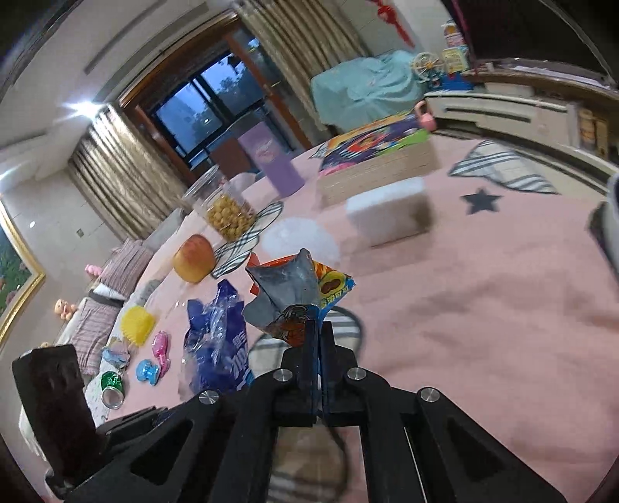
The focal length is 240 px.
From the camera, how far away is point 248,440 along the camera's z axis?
0.046m

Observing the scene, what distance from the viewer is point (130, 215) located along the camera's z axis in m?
2.108

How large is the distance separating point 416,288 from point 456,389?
8.9cm

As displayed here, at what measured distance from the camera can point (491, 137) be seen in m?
1.029

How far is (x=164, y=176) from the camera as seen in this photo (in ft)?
6.788

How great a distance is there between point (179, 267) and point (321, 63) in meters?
2.618

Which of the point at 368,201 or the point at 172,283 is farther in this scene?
the point at 172,283

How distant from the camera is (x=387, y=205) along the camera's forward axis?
20.5 cm

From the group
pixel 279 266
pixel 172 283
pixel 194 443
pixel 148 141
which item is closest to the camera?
pixel 194 443

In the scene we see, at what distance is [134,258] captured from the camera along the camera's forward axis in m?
1.808

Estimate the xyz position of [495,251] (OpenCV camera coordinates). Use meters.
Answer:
(0.147, -0.011, 0.153)

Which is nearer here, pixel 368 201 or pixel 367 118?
pixel 368 201

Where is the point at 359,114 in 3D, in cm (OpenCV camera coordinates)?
(35.5, -118.8, 158.1)

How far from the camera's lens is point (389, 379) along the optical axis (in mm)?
141

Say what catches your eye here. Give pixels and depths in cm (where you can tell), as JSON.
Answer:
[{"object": "orange Ovaltine snack packet", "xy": [300, 298], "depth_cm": 11.0}, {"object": "crushed green can", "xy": [112, 389]}, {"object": "white box", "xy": [387, 213], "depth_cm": 21.0}, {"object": "colourful box", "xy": [375, 159], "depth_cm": 29.2}]

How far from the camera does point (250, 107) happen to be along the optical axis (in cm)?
315.0

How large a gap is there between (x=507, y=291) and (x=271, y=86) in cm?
285.4
